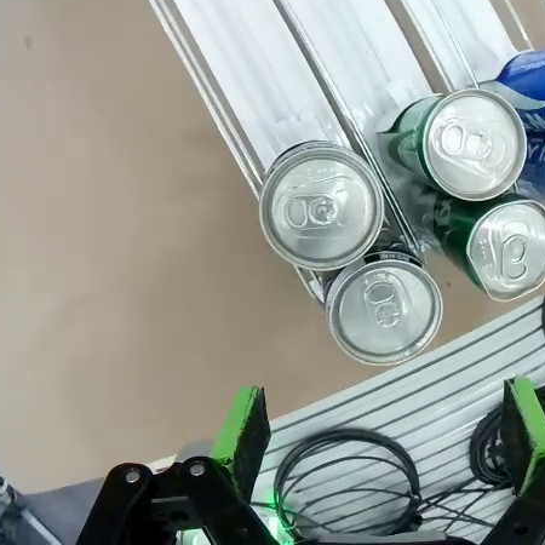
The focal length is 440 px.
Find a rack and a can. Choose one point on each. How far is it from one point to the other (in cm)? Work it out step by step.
Rack: pixel (297, 53), depth ≈ 29.5 cm
Can: pixel (321, 208), depth ≈ 18.5 cm
Offset across the image ≈ 12.8 cm
Depth offset = 29.5 - 18.5 = 11.0 cm
Straight-line distance = √(offset across the image² + depth offset²) = √(12.8² + 11.0²) = 16.9 cm
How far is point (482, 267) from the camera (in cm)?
19.9
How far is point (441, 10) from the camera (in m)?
0.285
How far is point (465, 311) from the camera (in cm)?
36.0
